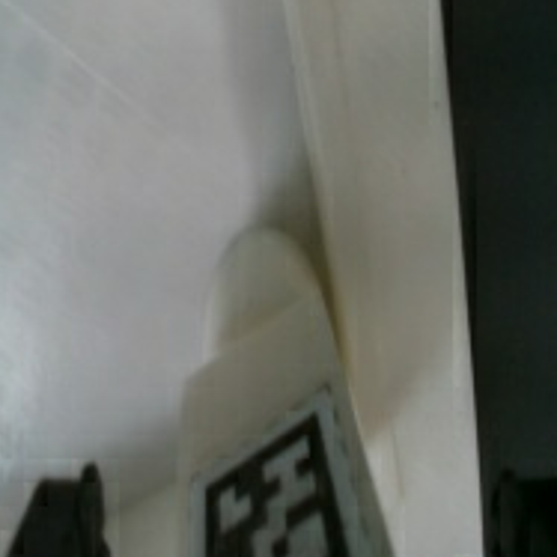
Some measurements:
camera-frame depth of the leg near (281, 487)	0.073m
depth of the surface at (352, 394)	0.112m
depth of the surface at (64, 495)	0.075m
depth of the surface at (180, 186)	0.123m
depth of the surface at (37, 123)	0.116m
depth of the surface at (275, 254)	0.120m
